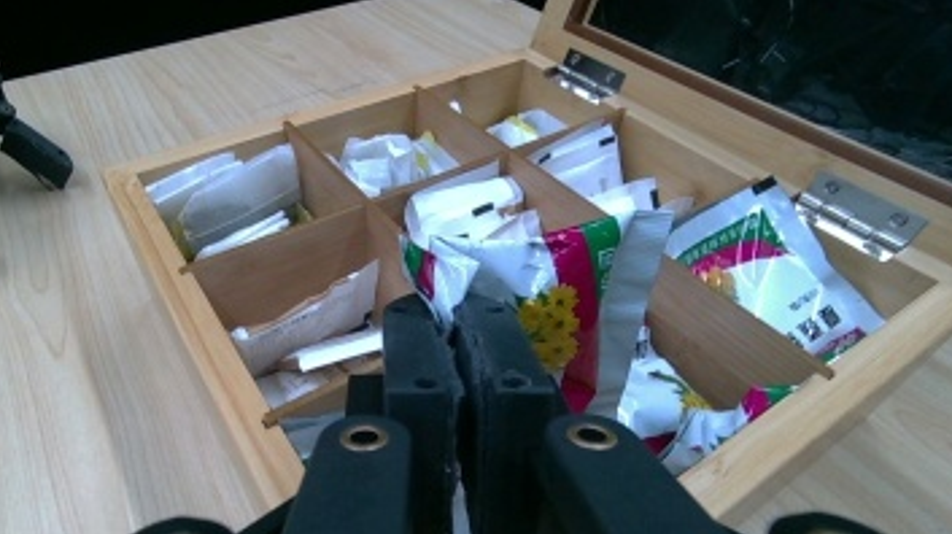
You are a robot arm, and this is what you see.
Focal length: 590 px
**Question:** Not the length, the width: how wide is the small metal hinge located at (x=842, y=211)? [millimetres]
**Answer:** 21 mm

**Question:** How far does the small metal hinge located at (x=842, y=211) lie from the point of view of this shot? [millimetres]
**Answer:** 218 mm

